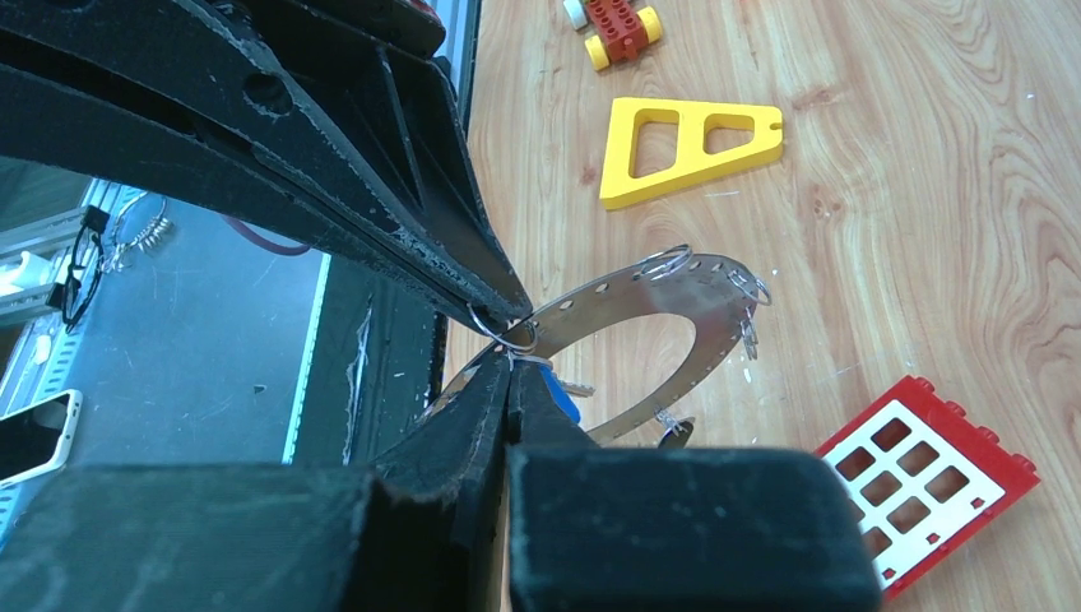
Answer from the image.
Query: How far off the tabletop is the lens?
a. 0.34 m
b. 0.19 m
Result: a.
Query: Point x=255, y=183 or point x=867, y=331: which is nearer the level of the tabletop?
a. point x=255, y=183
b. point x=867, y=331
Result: b.
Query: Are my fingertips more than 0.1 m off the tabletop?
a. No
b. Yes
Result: b.
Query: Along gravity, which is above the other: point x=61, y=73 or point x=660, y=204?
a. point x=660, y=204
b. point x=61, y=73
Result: b.
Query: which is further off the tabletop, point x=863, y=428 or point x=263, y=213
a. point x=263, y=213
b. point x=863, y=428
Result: a.
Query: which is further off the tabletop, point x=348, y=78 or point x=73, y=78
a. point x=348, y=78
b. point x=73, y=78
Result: b.
